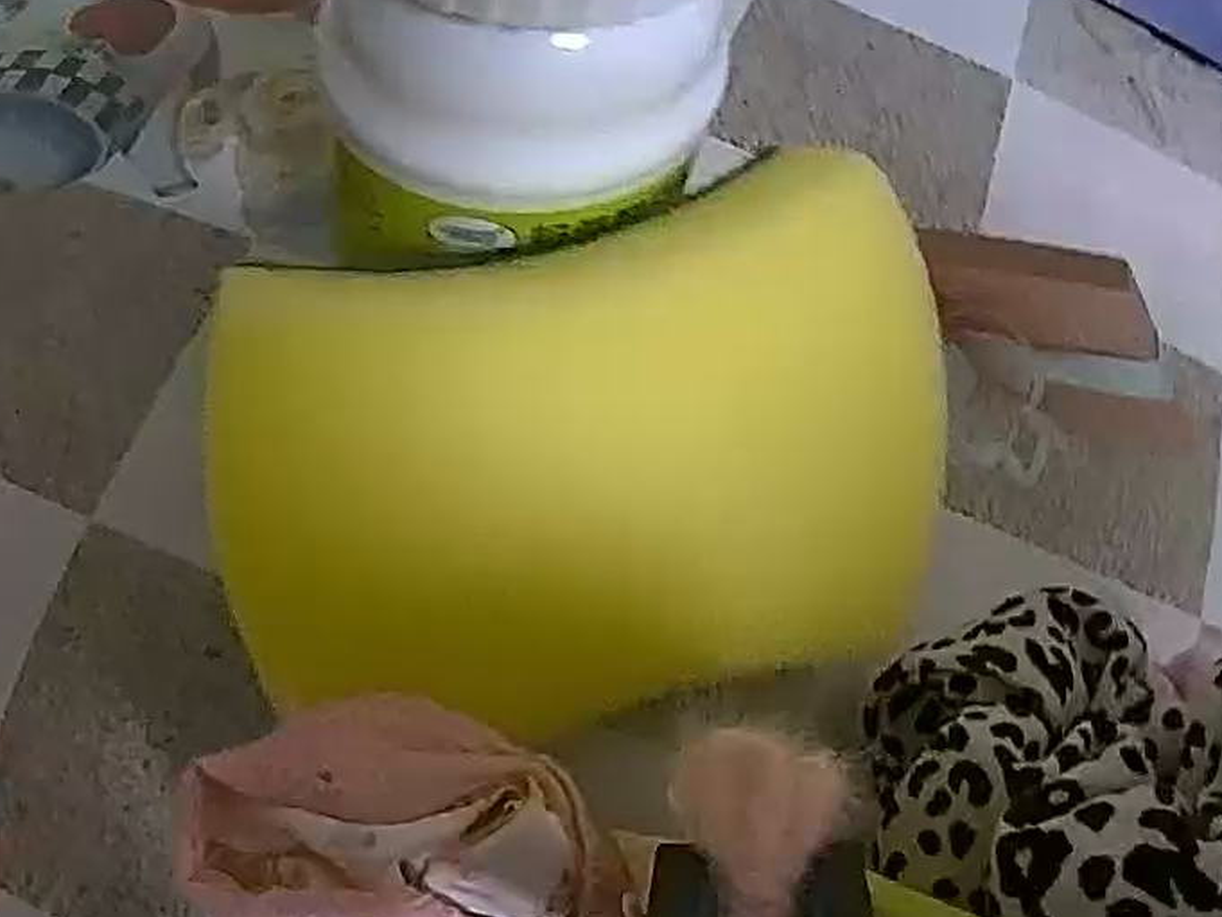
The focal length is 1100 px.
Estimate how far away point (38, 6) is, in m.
0.187
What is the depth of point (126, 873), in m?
0.146
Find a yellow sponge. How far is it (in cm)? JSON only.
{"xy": [551, 490], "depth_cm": 12.9}
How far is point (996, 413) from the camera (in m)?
0.213
